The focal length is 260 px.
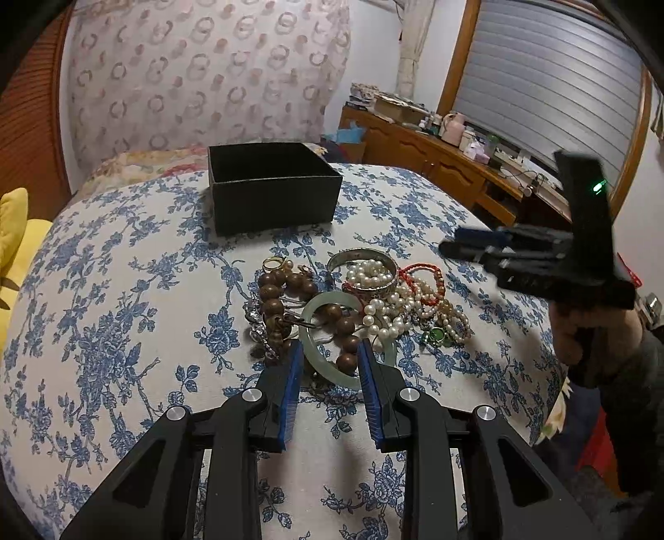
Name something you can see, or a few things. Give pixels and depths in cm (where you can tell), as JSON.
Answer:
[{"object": "cloth-covered round table", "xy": [125, 291], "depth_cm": 16.0}, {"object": "red bead bracelet", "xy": [429, 276]}, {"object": "wooden sideboard", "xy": [435, 154], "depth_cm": 132.5}, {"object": "silver bangle", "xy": [361, 258]}, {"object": "open black box", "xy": [271, 187], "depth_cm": 21.6}, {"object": "pale green bangle", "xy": [320, 300]}]

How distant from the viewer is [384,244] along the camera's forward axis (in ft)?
0.897

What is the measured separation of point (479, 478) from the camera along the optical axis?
4.6cm

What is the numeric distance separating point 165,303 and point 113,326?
1.93 inches

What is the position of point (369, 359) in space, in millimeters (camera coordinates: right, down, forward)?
(16, 32, 102)

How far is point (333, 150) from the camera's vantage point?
138.1cm

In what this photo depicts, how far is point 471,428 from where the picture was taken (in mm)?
63

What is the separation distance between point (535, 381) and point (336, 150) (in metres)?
1.512

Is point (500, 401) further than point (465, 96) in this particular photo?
No

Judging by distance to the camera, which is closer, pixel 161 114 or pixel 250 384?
pixel 250 384

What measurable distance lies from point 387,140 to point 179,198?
175.2 cm

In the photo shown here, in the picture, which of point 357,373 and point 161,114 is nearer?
point 357,373

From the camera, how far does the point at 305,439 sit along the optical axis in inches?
4.87

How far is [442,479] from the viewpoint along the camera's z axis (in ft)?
0.142

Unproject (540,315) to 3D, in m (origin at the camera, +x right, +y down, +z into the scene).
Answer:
(0.271, 0.042, 0.247)

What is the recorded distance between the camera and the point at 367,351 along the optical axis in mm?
107

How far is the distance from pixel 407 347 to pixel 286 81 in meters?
2.201

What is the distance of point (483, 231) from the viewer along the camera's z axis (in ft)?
0.704
